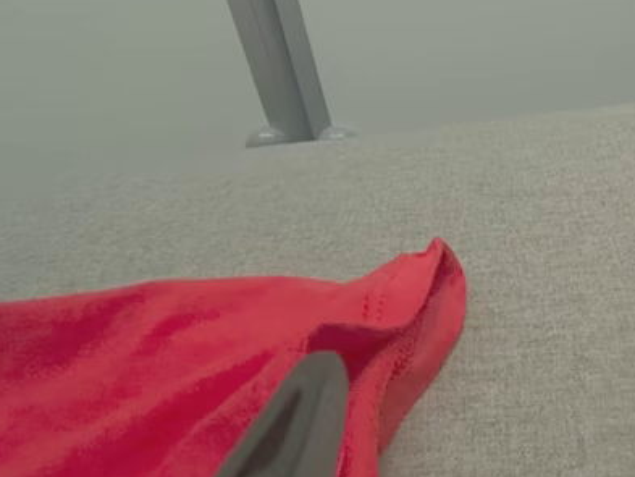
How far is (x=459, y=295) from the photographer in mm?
228

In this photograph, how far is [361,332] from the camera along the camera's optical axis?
206 millimetres

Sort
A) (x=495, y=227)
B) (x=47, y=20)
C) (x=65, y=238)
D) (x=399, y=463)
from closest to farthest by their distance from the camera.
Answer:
(x=399, y=463) → (x=495, y=227) → (x=65, y=238) → (x=47, y=20)

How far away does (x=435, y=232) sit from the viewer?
276 mm

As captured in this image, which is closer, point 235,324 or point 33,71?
point 235,324

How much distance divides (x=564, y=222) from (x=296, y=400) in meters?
0.19

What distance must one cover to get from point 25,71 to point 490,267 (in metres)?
0.60

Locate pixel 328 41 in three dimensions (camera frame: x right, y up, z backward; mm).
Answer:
(9, 157, -667)

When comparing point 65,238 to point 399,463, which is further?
point 65,238

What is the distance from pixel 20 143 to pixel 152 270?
0.55m

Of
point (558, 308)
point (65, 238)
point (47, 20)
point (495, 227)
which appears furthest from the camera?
point (47, 20)

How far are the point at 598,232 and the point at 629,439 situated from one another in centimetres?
9.5

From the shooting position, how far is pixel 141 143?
763mm

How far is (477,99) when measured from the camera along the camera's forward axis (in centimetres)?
66.4

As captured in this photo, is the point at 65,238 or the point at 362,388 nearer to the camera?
the point at 362,388

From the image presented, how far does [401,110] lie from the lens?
68.5 centimetres

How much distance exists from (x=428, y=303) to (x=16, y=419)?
0.11 metres

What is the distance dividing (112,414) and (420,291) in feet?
0.28

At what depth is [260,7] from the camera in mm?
680

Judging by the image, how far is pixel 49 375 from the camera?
239 mm

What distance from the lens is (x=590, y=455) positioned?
17.2 cm

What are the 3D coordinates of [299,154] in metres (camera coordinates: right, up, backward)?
(-0.008, 0.037, -0.374)

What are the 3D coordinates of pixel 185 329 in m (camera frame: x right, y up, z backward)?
(-0.037, -0.026, -0.237)
